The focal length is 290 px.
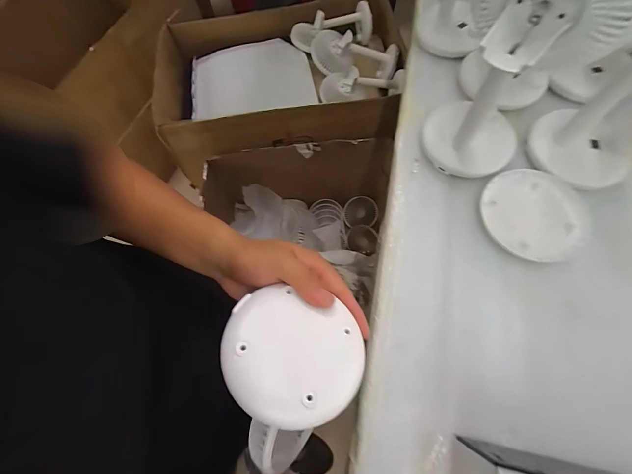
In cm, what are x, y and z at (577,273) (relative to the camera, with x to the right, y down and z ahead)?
(27.2, 3.8, 30.4)

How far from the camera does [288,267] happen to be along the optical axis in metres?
0.244

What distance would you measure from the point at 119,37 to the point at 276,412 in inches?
48.46

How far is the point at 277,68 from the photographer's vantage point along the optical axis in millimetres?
942

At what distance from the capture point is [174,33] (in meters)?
0.930

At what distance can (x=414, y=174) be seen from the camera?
1.207 ft

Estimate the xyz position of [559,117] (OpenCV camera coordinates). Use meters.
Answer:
(0.301, -0.148, 0.362)

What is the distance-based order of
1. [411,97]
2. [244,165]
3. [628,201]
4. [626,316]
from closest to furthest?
1. [626,316]
2. [628,201]
3. [411,97]
4. [244,165]

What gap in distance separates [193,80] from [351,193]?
2.112ft

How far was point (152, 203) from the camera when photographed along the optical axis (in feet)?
1.048

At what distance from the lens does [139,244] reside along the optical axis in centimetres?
33.6

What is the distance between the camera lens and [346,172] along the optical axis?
918 millimetres

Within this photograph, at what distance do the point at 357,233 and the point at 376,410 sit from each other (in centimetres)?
84.6

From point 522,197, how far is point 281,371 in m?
0.325

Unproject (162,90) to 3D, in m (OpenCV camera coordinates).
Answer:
(-0.516, -0.492, 0.983)

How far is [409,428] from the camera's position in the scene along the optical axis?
271 millimetres

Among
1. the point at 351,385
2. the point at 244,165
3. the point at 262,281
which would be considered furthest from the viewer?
the point at 244,165

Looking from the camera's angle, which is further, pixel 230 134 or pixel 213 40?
pixel 213 40

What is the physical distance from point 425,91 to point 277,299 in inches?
14.22

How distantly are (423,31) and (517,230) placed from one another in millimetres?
322

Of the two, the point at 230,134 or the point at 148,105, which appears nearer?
the point at 230,134

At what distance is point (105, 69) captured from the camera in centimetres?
99.9
